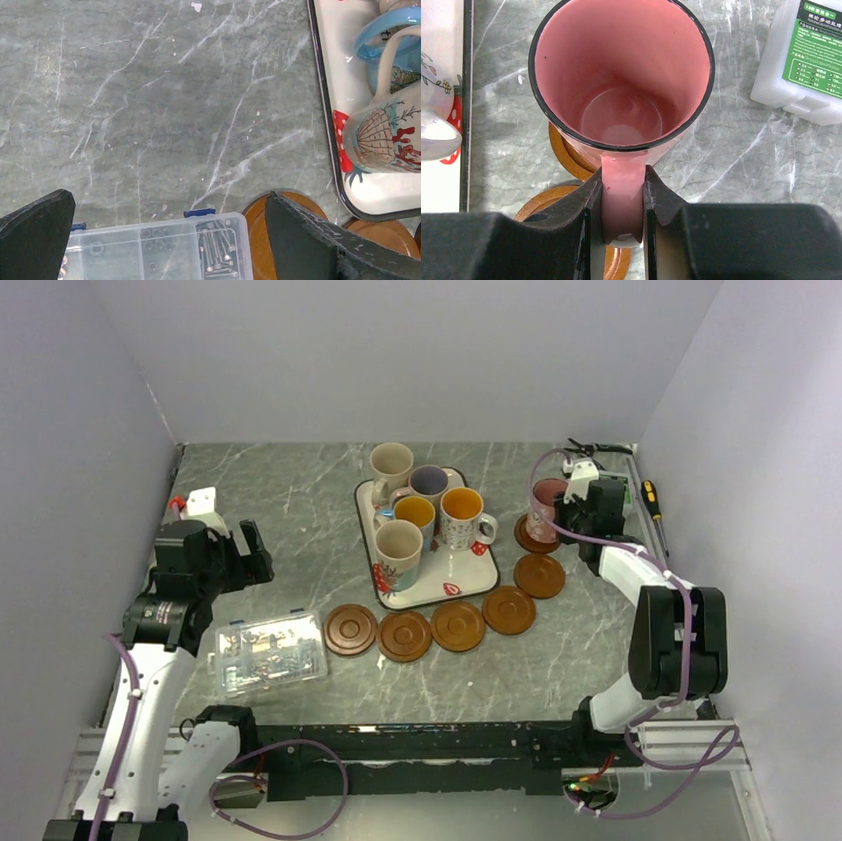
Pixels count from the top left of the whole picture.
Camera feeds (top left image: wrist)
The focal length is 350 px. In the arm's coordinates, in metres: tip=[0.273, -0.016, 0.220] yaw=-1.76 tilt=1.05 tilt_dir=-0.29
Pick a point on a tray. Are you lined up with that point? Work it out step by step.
Tray: pixel (323, 55)
Going straight down, the gripper lands at: (136, 204)
Error right in the image ≈ 0.203 m
Error up in the image ≈ 0.169 m
Image right, in the arm's axes = (cos(yaw), sin(yaw)) = (cos(-1.76), sin(-1.76)) = (-0.188, -0.982)
Image up, in the arm's axes = (-sin(yaw), cos(yaw)) = (0.982, -0.188)
Move = error right * image right + error up * image up = 0.203 * (-0.188, -0.982) + 0.169 * (0.982, -0.188) = (0.128, -0.231) m
Target = tip + move = (0.273, -0.016) + (0.128, -0.231) = (0.401, -0.247) m
Length of the move = sqrt(0.128^2 + (-0.231)^2) = 0.264 m
Lined up (within 0.02 m)? 0.264 >= 0.02, so no
